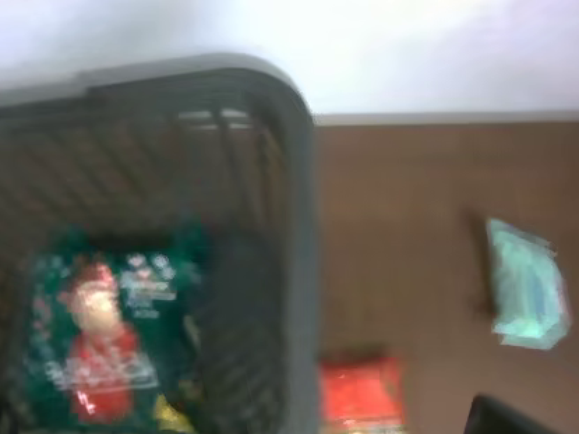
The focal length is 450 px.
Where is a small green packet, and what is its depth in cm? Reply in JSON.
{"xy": [532, 321], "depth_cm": 44.9}
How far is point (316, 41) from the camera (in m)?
0.506
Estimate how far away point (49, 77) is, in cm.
61.8
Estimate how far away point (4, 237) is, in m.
0.559
